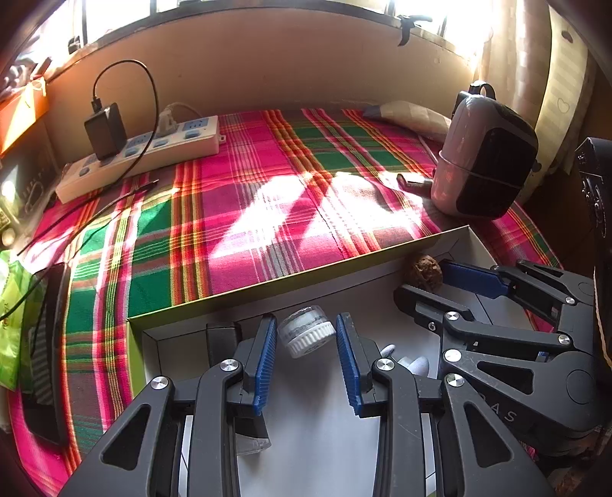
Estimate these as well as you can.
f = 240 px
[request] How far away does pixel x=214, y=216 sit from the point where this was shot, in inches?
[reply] 7.2 inches
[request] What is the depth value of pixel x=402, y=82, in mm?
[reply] 348 millimetres
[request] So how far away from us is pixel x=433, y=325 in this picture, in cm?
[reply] 10.6 centimetres
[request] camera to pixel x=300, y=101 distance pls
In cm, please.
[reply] 35.6 centimetres
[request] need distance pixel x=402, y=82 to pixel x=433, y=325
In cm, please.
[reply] 48.2 centimetres
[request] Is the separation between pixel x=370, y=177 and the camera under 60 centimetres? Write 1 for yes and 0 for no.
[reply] 1
